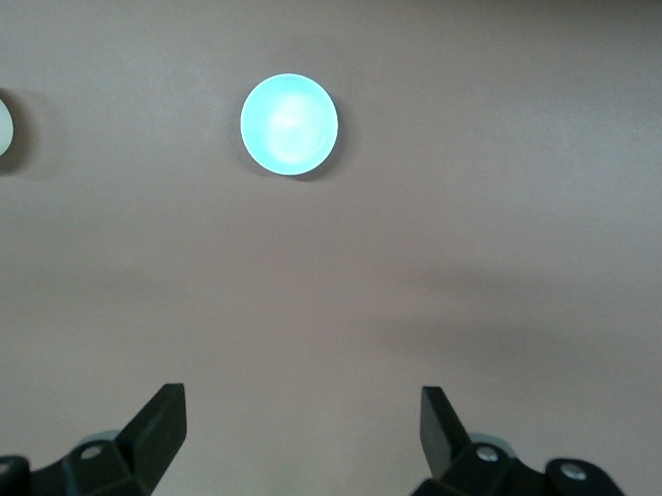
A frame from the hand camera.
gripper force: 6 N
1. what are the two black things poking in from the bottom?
they look like the fingers of a gripper.
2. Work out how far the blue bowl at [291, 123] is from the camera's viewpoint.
around 526mm
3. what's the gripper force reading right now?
6 N
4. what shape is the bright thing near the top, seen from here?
round, like a circle
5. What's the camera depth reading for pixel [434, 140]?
around 534mm
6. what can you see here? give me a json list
["bright cyan round object", "pale round object cut off at the left edge", "two black gripper fingers", "plain greyish surface"]
